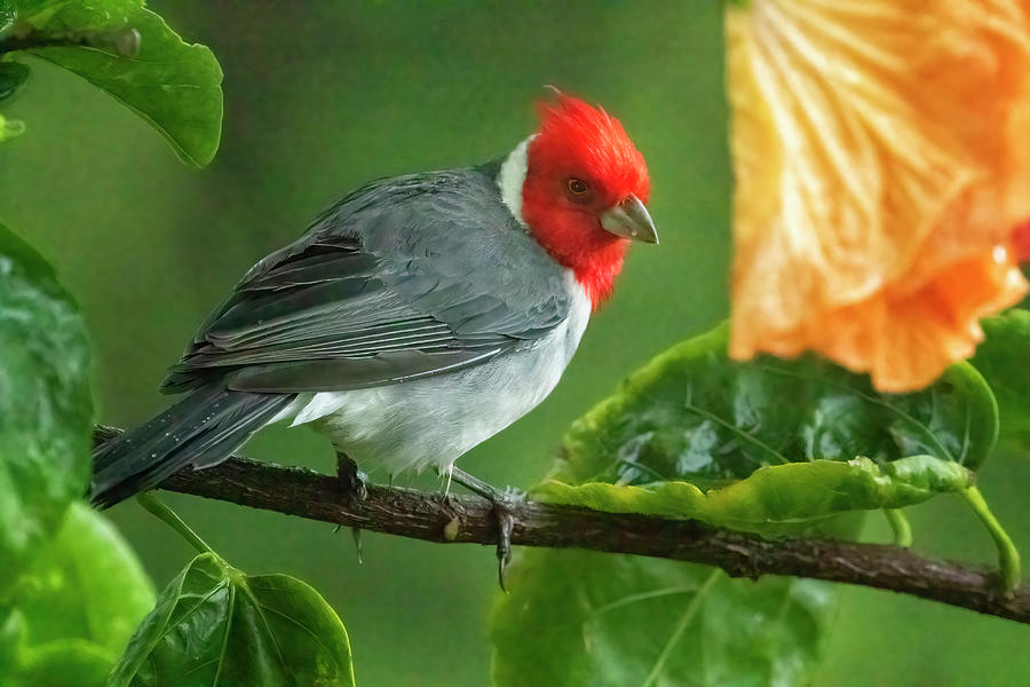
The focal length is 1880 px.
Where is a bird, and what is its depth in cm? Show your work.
Location: (407, 315)
Endpoints: (92, 498), (646, 178)
Size in the image = sqrt((646 - 92)^2 + (498 - 178)^2) = 640 px
True size ≈ 17.6 cm
Depth = focal length * true size / size in the image = 1880 * 17.6 / 640 = 51.7 cm
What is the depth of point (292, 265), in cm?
50.0
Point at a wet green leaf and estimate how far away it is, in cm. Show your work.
Location: (768, 418)
Endpoints: (569, 432), (995, 411)
Size in the image = sqrt((995 - 569)^2 + (432 - 411)^2) = 427 px
True size ≈ 9.7 cm
Depth = focal length * true size / size in the image = 1880 * 9.7 / 427 = 42.7 cm
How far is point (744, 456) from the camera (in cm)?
42.8
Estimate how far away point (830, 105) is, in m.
0.286
